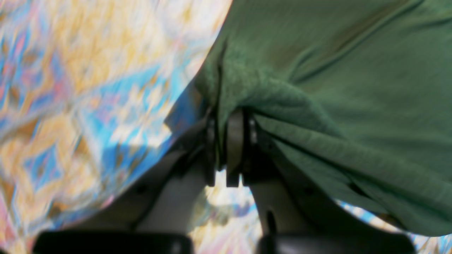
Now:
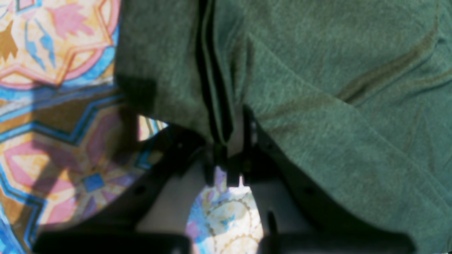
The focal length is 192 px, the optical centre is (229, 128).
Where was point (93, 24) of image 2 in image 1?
[221, 13]
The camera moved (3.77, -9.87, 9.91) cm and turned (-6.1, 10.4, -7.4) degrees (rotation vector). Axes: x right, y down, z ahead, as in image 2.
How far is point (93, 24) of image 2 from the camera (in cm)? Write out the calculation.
Same point in image 1: (221, 13)
Lens distortion: small
With the camera's turn undone = (221, 13) rotated by (6.1, -10.4, 7.4) degrees = (201, -22)
Shift in x = 201 − 93 = 108 px
Pixels from centre = 201 − 229 = -28 px
Depth = (focal length × move right − pixels from centre × move ahead) ÷ shift = (192 × 3.77 − (-28) × 9.91) ÷ 108 = (723.84 − (-277.48)) ÷ 108 = 1001.32 ÷ 108 = 9.3 cm
